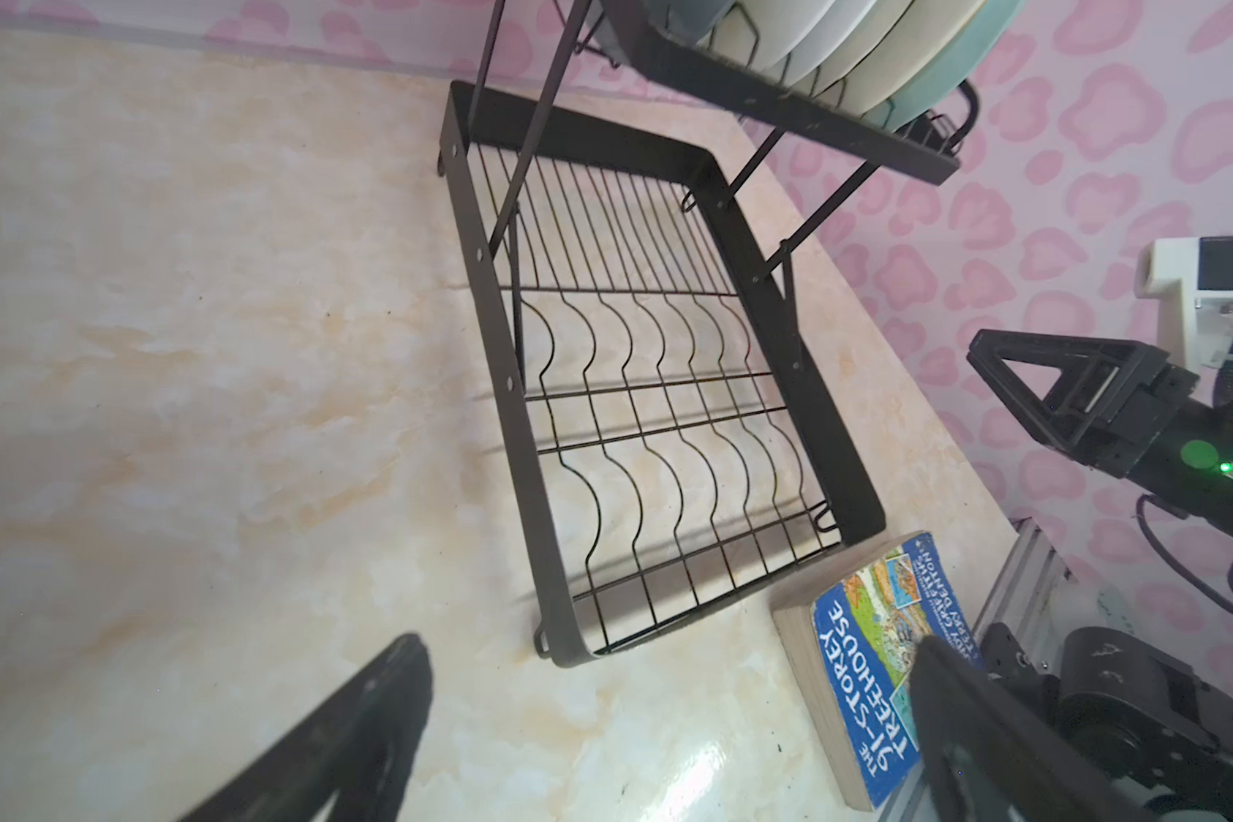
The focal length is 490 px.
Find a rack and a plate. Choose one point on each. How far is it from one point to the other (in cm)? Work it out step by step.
Rack: at (691, 479), depth: about 40.7 cm
Plate: at (949, 67), depth: about 24.9 cm
Difference across the image: about 25.6 cm
Depth difference = 40.7 - 24.9 = 15.8 cm
Straight-line distance = sqrt(difference across the image^2 + depth difference^2) = sqrt(25.6^2 + 15.8^2) = 30.1 cm
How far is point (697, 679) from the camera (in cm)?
33.7
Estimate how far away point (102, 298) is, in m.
0.269
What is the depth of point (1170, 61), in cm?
49.4
